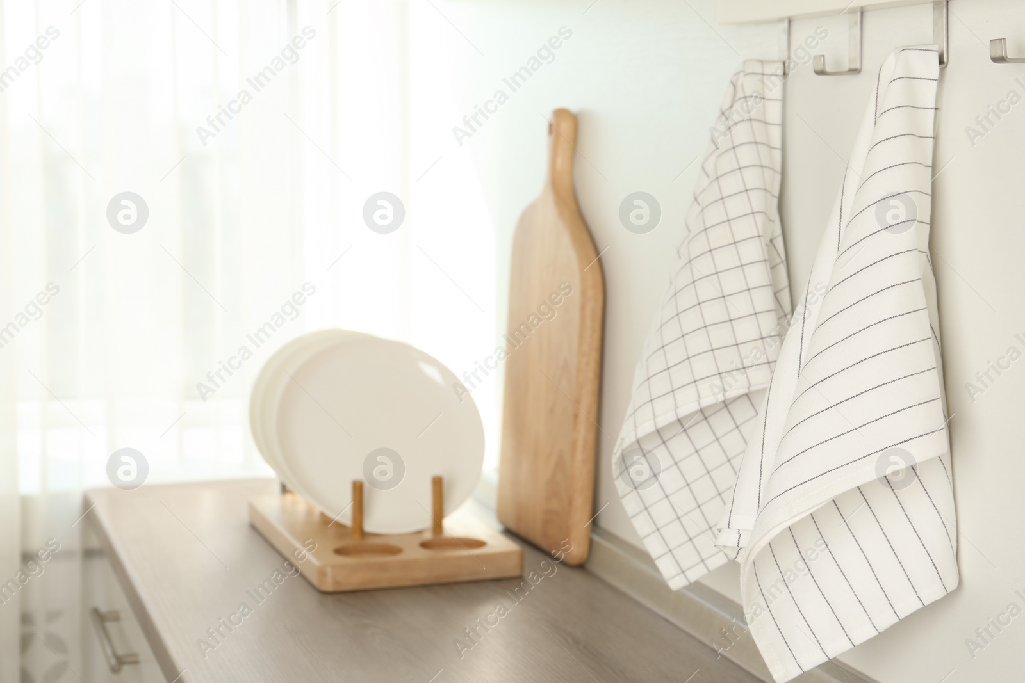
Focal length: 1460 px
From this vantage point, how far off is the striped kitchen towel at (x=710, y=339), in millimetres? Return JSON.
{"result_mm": 1260}
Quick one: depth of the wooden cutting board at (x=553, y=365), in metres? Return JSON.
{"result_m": 1.623}
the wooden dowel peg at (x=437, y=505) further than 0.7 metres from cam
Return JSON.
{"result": true}
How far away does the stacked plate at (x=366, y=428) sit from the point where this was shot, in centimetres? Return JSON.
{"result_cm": 160.5}
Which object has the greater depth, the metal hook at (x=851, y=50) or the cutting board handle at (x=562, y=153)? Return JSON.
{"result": "cutting board handle"}
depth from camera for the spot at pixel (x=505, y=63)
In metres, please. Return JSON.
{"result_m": 1.808}
